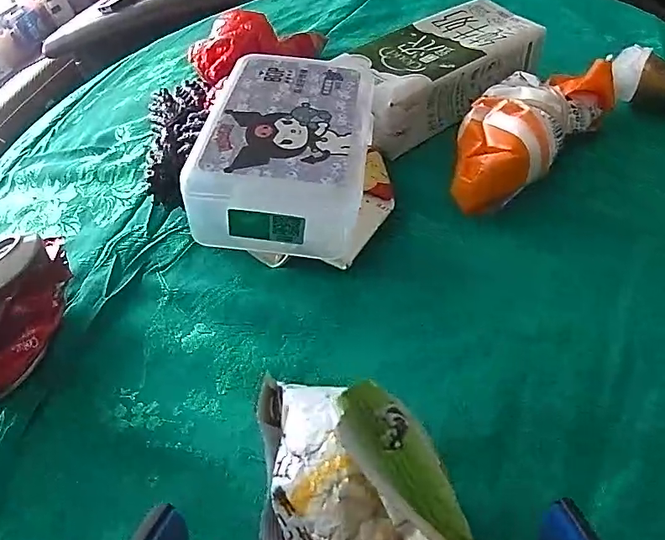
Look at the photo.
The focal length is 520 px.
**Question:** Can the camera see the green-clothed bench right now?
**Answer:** Yes.

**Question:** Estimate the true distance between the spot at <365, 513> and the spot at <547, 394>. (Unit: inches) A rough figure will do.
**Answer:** 3 inches.

